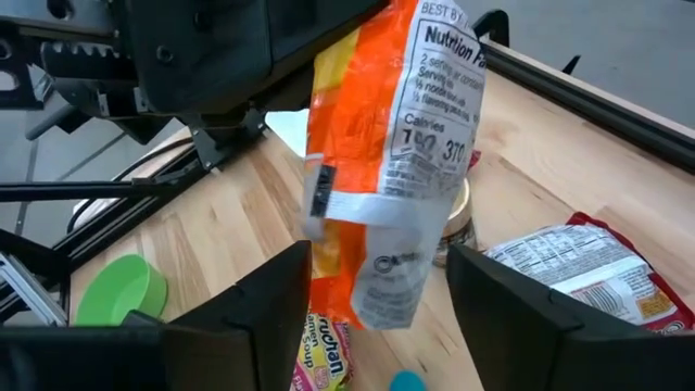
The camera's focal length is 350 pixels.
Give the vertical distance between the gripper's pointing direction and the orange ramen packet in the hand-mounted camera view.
up 0.032 meters
